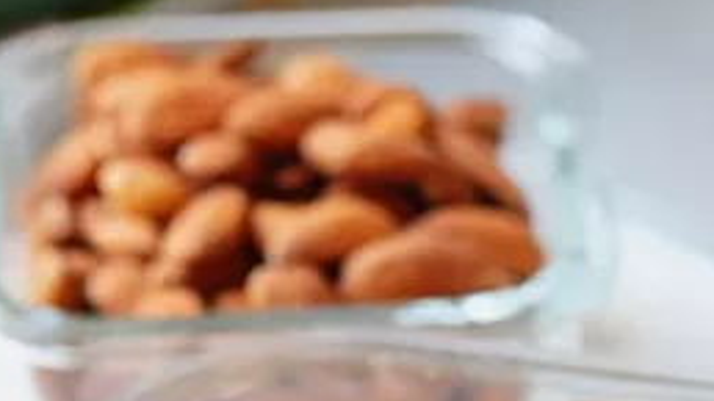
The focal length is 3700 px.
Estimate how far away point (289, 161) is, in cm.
66.5
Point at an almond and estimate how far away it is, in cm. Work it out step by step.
Location: (419, 269)
Endpoints: (341, 272), (507, 269)
Size in pixels = sqrt((507 - 341)**2 + (272 - 269)**2) = 166 px
True size ~ 2.8 cm
Distance = focal length * true size / size in pixels = 3700 * 2.8 / 166 = 62.4 cm
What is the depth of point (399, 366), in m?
0.60
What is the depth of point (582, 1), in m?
0.76
